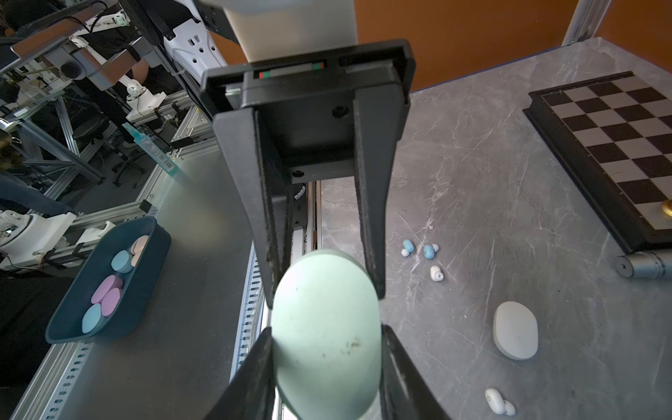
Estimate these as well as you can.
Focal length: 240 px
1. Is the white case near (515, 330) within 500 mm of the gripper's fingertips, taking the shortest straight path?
yes
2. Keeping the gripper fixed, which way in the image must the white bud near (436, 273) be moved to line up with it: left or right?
left
